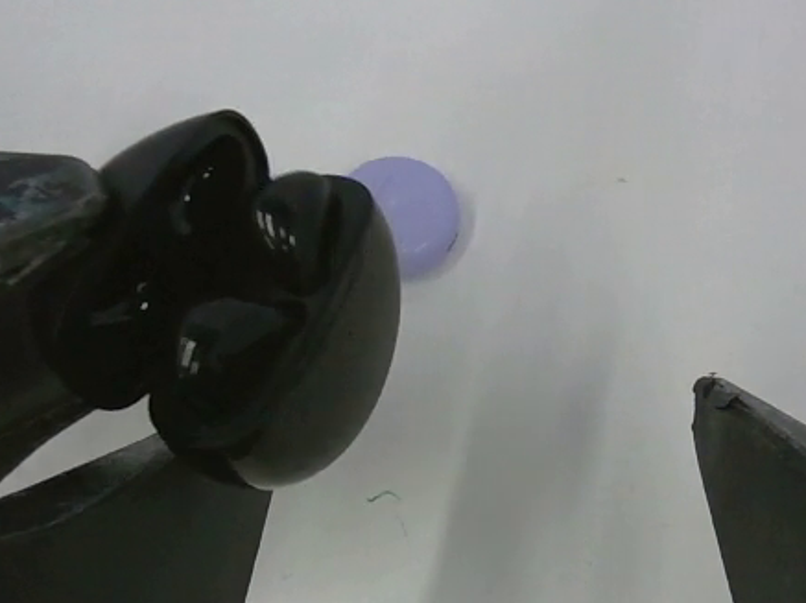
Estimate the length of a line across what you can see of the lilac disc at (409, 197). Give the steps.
Actual size ≈ 4.6 cm
Edges: (389, 157), (442, 260)
Size in pixels = √((442 − 389)² + (260 − 157)²) = 116 px
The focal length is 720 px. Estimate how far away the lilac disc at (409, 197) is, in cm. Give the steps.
Distance from the camera = focal length × actual size ÷ size in pixels = 720 × 4.6 ÷ 116 = 28.6 cm
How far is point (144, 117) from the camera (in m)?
0.304
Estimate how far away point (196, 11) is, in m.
0.328
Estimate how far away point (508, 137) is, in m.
0.304
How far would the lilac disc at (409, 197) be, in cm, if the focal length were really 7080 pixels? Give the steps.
Distance from the camera = focal length × actual size ÷ size in pixels = 7080 × 4.6 ÷ 116 = 280.8 cm
